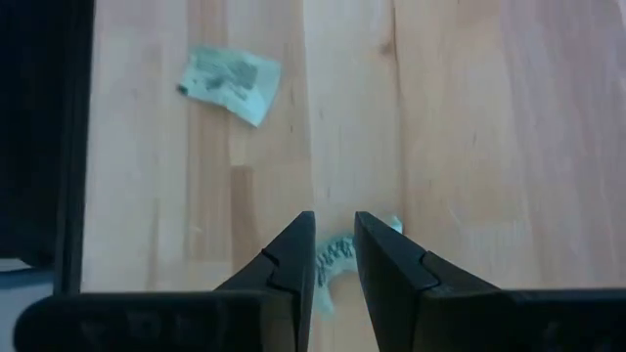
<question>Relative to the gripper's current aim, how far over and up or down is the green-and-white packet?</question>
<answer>Go 5.2 cm to the left and 4.4 cm up.</answer>
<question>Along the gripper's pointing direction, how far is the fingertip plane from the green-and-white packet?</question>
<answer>7.4 cm along the approach axis.</answer>
